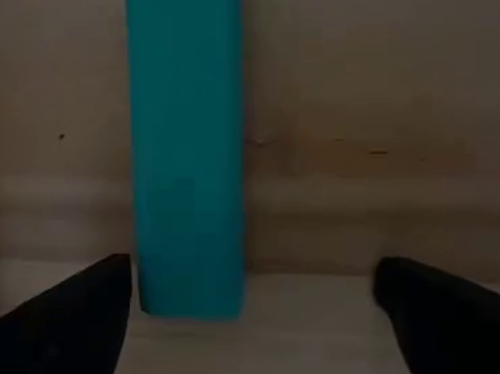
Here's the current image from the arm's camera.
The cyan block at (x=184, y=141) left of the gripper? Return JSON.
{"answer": true}
